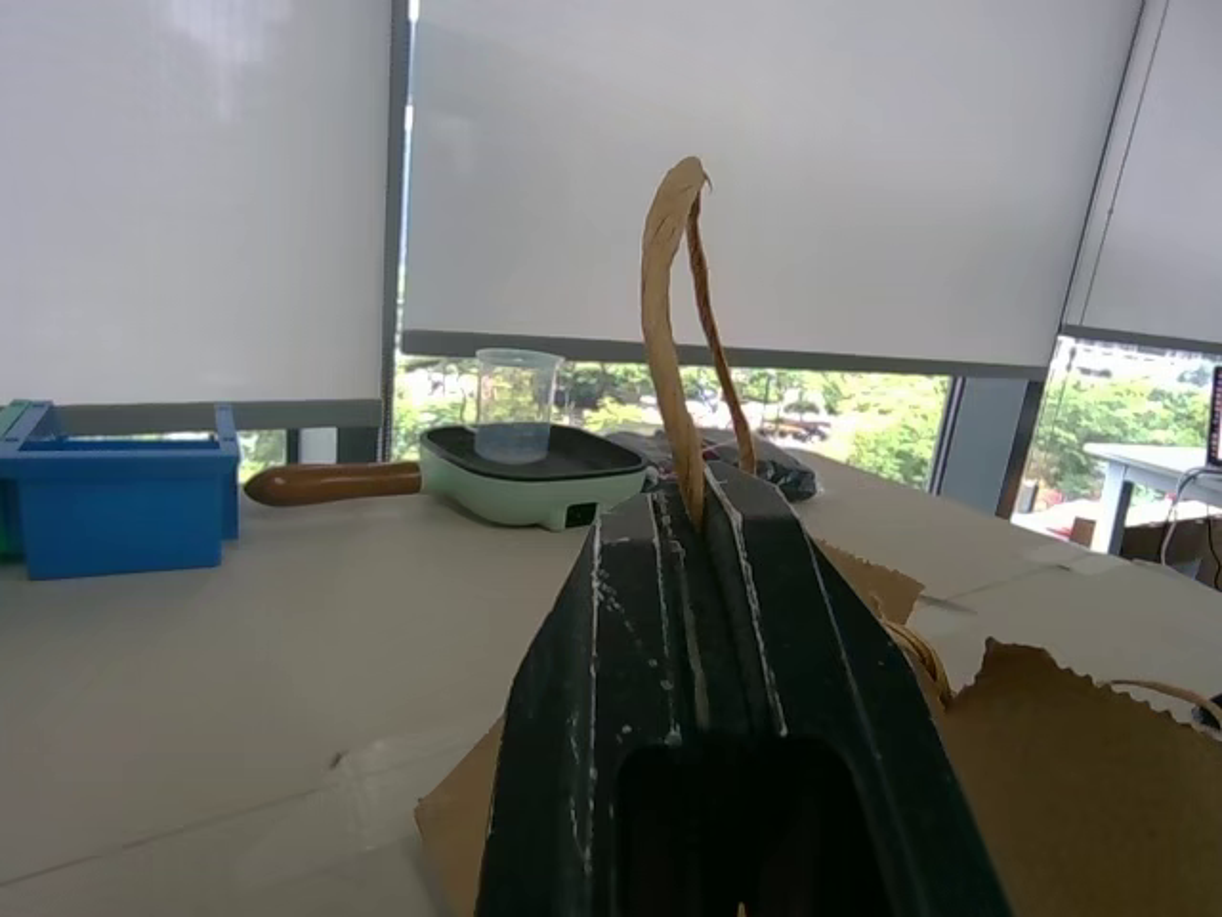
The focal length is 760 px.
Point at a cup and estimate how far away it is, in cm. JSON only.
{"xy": [516, 392], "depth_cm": 65.7}
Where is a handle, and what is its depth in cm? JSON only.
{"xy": [291, 486], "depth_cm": 56.6}
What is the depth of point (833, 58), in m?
0.93
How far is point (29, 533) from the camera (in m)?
0.43
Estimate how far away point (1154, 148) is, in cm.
115.9
